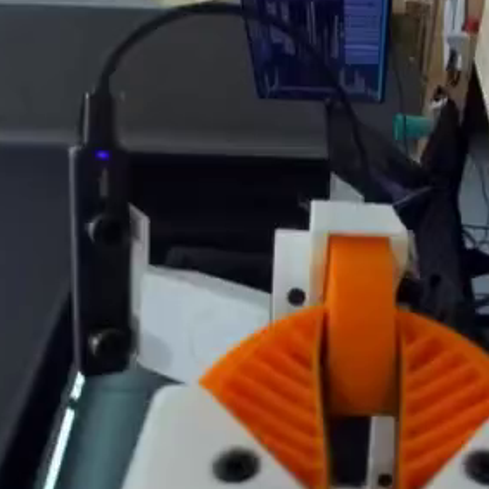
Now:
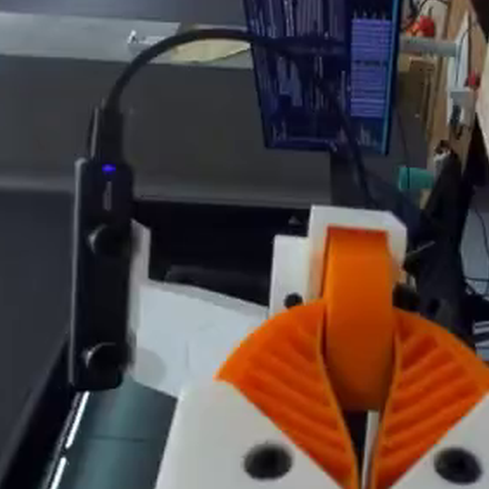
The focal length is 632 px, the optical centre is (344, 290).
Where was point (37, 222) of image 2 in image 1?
[30, 179]
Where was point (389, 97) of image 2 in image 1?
[384, 41]
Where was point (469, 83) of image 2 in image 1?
[466, 28]
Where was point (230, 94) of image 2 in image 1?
[221, 43]
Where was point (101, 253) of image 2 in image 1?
[100, 242]
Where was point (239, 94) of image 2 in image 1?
[229, 41]
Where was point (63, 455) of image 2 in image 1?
[69, 407]
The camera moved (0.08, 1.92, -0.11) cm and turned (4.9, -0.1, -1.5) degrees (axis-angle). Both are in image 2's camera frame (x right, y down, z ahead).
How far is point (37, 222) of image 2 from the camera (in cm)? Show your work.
Same point in image 1: (30, 179)
Lens distortion: small
Corrected for the turn = (30, 179) rotated by (-4.9, 0.1, 1.5) degrees = (37, 226)
Shift in y = 226 - 222 = 4 px, too small to triangulate
Depth ≈ 285.2 cm
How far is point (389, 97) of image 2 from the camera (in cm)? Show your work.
Same point in image 1: (384, 41)
Lens distortion: small
Corrected for the turn = (384, 41) rotated by (-4.9, 0.1, 1.5) degrees = (390, 103)
Shift in y = 103 - 97 = 6 px, too small to triangulate
Depth ≈ 146.3 cm
